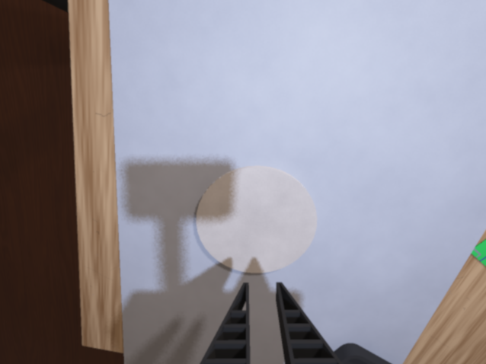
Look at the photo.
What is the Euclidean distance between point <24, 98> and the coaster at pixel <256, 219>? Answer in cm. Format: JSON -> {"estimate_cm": 132.1}
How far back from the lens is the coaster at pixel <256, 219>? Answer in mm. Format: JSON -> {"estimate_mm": 183}
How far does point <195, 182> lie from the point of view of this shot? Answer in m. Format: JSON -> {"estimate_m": 0.178}
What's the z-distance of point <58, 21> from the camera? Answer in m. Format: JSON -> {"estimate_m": 0.875}
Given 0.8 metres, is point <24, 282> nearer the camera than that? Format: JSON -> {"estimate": false}
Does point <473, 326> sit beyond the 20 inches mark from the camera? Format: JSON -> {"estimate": false}
